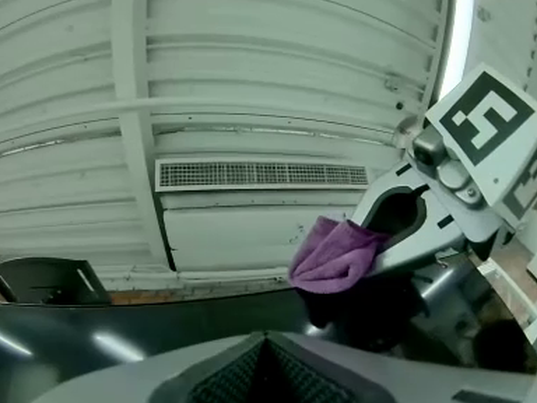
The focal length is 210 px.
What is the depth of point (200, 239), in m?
1.216
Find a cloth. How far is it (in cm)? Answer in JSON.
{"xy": [334, 255], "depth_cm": 17.3}
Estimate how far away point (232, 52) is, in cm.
92.2
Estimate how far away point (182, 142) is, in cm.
116.6
